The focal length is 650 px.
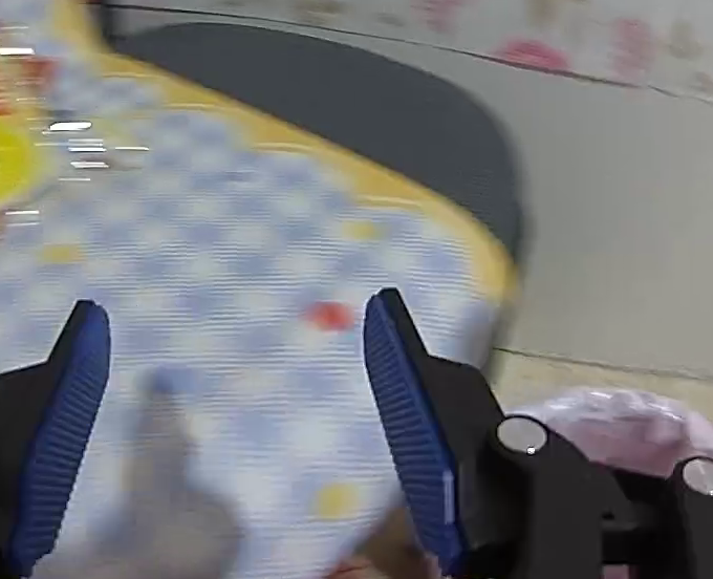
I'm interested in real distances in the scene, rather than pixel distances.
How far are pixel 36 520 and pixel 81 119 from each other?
1.133ft

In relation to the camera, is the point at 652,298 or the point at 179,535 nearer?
the point at 179,535

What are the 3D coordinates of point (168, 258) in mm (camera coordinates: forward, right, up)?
(278, -83, 13)

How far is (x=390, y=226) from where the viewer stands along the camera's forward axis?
30.8 cm

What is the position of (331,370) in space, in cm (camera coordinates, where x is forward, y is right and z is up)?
(24.6, -0.9, -3.1)

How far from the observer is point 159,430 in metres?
0.212

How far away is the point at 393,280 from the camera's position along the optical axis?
284mm

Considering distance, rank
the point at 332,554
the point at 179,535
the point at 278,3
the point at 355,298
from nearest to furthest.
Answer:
the point at 179,535
the point at 332,554
the point at 355,298
the point at 278,3

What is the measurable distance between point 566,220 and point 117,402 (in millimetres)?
606

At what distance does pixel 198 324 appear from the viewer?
252 mm

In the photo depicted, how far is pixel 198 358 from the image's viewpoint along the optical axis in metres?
0.240

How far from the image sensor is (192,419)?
0.219 meters

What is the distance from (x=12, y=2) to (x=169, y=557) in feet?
1.304

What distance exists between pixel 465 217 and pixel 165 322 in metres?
0.155

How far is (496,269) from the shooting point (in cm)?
31.2

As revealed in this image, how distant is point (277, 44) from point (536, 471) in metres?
0.418

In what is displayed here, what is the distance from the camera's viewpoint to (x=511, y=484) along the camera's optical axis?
0.264 ft

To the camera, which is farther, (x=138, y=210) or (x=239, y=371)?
(x=138, y=210)

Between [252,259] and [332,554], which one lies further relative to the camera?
[252,259]

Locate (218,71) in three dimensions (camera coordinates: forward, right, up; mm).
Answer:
(407, -91, 144)

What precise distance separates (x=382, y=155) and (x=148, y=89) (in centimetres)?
16.5

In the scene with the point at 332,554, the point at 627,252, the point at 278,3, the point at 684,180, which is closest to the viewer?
the point at 332,554

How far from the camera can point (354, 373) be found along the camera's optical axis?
9.79 inches
